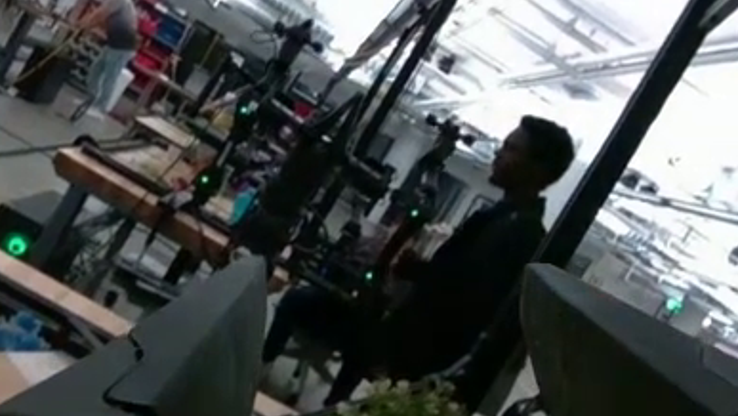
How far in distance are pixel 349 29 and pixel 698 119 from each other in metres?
2.752

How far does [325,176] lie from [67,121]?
16.676 ft

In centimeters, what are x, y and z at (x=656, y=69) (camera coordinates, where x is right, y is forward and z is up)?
(38.3, 83.0, 18.5)

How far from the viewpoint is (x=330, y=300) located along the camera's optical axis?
90.67 inches

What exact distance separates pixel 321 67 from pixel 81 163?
342.0 centimetres

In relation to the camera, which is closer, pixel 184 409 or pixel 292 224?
pixel 184 409

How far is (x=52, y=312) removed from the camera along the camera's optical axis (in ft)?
2.796

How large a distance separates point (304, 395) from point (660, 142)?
10.380 feet

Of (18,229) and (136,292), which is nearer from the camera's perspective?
(18,229)

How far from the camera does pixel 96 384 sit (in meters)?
0.062

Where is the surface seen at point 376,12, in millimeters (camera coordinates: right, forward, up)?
(60, 5156, 1648)

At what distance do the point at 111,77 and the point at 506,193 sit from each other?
3978mm

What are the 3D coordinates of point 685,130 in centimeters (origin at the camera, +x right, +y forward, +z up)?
(226.7, 448.7, 55.7)

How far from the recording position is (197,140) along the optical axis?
8.671 ft

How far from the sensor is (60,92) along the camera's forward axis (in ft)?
16.309

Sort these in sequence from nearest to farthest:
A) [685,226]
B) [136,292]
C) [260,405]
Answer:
[260,405], [136,292], [685,226]

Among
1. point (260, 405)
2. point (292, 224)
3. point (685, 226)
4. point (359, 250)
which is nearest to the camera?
point (292, 224)

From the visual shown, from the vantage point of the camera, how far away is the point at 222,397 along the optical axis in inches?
3.16

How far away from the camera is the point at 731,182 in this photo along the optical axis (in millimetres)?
4503

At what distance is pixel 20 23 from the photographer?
4879mm

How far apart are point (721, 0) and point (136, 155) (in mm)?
1925

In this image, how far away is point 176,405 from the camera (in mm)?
64

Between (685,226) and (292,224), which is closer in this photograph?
(292,224)
